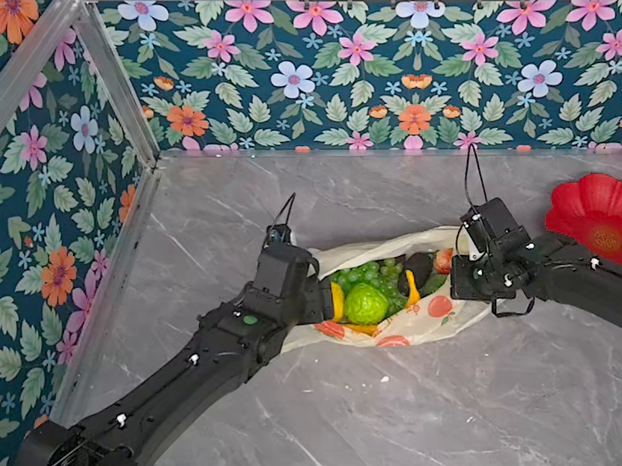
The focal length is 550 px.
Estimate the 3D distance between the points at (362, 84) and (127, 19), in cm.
45.2
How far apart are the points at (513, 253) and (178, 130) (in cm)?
84.2
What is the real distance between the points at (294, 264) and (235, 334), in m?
0.12
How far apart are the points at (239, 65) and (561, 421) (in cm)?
86.5
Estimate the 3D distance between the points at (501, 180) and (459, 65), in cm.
26.2
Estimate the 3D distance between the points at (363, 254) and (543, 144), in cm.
60.4
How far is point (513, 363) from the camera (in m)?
0.93
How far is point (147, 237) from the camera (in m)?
1.10
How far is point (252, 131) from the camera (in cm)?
122.5
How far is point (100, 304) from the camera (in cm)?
105.0
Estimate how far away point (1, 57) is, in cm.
80.8
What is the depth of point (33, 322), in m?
0.89
